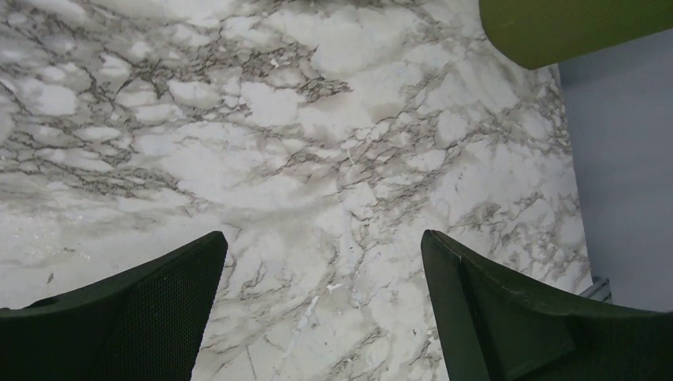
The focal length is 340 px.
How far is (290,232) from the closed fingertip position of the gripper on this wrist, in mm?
175

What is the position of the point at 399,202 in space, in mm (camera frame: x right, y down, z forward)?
(70, 9, 403)

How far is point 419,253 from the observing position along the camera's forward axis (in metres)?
0.416

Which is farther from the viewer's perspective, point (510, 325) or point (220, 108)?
point (220, 108)

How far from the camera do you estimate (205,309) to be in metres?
0.127

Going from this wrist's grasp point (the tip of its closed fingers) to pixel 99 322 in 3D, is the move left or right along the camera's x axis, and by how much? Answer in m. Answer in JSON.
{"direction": "left", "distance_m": 0.042}

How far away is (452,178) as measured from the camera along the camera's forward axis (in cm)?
46.5

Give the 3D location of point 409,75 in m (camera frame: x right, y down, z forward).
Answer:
(0.088, -0.150, 0.433)

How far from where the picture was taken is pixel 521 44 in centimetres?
54.4

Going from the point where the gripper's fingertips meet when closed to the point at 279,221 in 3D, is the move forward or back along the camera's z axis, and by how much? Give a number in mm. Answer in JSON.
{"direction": "forward", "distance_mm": 166}

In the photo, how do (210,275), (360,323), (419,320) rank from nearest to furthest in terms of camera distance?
(210,275) < (360,323) < (419,320)

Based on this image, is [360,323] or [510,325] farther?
[360,323]

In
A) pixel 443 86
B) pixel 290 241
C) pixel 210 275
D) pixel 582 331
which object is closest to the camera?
pixel 582 331

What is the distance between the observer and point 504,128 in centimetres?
55.5

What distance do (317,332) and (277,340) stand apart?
4.2 cm

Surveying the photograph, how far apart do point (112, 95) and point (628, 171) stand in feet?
2.729

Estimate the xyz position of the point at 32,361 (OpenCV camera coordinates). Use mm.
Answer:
(-50, 27, 55)

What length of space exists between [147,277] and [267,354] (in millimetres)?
235

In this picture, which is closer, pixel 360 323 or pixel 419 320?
pixel 360 323

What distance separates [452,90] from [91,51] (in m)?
0.415

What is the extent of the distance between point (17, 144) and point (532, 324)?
0.950ft

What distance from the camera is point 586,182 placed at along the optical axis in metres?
0.711

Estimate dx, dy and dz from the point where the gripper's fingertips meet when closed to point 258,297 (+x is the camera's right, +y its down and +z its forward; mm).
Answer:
(-63, 70, 147)

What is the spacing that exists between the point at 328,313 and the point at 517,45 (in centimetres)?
51.0

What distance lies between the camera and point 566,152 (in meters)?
0.683

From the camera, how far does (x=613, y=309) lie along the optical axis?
2.73 inches

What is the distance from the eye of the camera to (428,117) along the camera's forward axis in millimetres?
447
